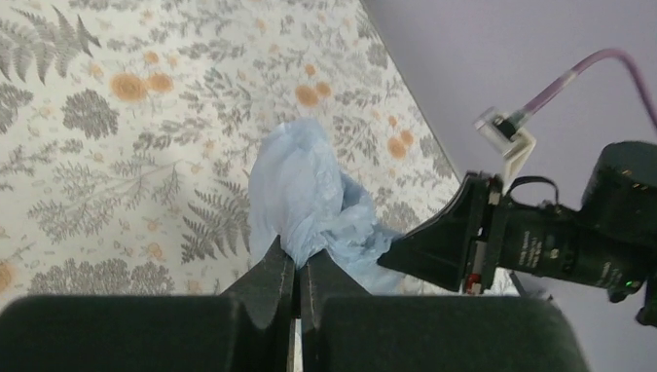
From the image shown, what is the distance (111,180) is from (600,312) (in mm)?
797

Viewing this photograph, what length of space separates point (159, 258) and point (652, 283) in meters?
0.432

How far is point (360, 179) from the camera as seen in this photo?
2.107 ft

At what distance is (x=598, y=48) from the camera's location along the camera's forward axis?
635 mm

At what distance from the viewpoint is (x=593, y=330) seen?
761 millimetres

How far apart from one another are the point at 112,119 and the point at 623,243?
1.642 ft

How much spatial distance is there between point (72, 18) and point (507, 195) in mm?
518

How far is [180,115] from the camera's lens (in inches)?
20.24

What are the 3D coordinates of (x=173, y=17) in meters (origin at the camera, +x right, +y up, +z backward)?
(-0.216, 0.235, -0.564)

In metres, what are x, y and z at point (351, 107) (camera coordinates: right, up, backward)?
(0.037, 0.130, -0.694)

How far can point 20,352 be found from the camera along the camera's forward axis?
0.030 metres

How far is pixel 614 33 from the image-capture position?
0.616 m

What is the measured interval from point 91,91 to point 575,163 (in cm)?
72.3

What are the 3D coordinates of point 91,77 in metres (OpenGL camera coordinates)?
(-0.276, 0.127, -0.468)

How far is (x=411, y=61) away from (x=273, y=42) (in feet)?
1.083

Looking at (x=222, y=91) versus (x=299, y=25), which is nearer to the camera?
(x=222, y=91)

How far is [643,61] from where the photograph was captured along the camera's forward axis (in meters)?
0.602

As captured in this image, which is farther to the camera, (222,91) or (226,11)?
(226,11)

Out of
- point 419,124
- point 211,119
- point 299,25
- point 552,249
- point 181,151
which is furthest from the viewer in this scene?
point 419,124

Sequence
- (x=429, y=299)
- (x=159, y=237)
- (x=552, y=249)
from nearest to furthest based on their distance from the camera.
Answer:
(x=429, y=299) → (x=552, y=249) → (x=159, y=237)

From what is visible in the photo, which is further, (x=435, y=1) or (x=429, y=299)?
(x=435, y=1)

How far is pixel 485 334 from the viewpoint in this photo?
0.109ft

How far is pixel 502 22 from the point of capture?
28.26 inches
